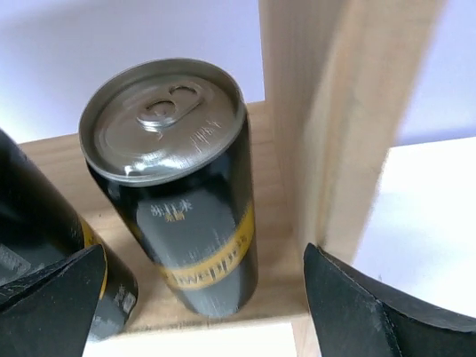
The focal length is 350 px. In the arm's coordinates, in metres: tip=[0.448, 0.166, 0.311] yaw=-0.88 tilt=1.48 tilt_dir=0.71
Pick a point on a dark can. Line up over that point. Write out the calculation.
Dark can: at (165, 126)
Going straight down, the gripper lands at: (202, 254)
Offset right in the image ≈ 0.002 m
Offset up in the image ≈ 0.014 m
Image right, in the arm's axes = (cos(yaw), sin(yaw)) = (cos(-0.88), sin(-0.88)) = (0.637, -0.771)
Image up, in the arm's axes = (-sin(yaw), cos(yaw)) = (0.771, 0.637)
Move = offset right × image right + offset up × image up = 0.002 × (0.637, -0.771) + 0.014 × (0.771, 0.637) = (0.012, 0.007) m
New position = tip + move = (0.448, 0.166) + (0.012, 0.007) = (0.460, 0.173) m
Length of the move = √(0.012² + 0.007²) = 0.014 m
Lined up before moving (within 0.02 m)? 0.014 < 0.02, so yes
